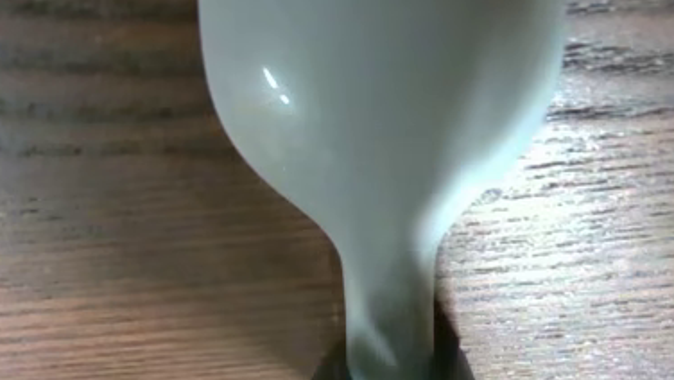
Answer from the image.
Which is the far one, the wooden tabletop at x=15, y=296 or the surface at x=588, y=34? The wooden tabletop at x=15, y=296.
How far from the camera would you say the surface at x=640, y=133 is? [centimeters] 6.6 cm.
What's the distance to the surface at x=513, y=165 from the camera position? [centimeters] 6.8 cm.
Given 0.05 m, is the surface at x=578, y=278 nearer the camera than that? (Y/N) N.
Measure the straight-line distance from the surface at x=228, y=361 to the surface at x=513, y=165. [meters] 0.055 m.
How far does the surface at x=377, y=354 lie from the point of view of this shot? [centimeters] 8.3 cm.
